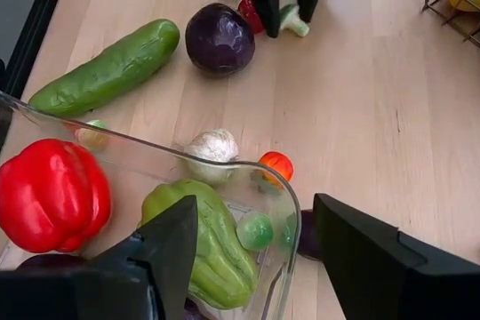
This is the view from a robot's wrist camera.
Using camera axes x right, y down, z forward, what displacement in cm would take the gripper's fingertips to the red pepper? Answer: (-13.6, 0.6, 9.8)
